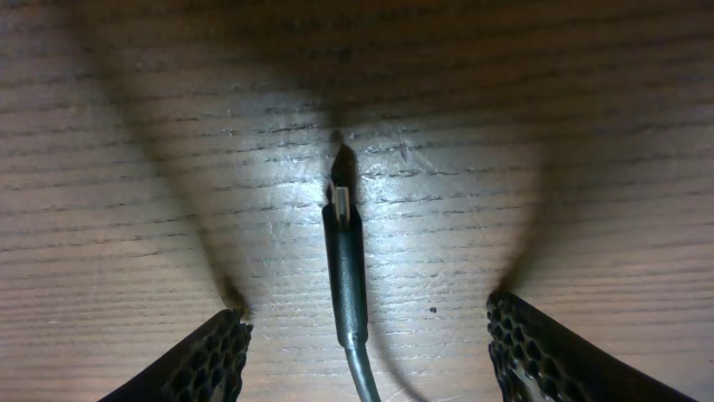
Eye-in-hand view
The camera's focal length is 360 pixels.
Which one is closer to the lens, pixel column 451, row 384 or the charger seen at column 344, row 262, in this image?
charger seen at column 344, row 262
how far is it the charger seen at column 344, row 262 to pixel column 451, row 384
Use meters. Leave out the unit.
0.087
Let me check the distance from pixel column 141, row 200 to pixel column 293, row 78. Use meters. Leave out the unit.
0.039
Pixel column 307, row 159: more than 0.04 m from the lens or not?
yep
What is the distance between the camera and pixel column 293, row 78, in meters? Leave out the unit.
0.053
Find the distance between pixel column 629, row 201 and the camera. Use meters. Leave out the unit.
0.070
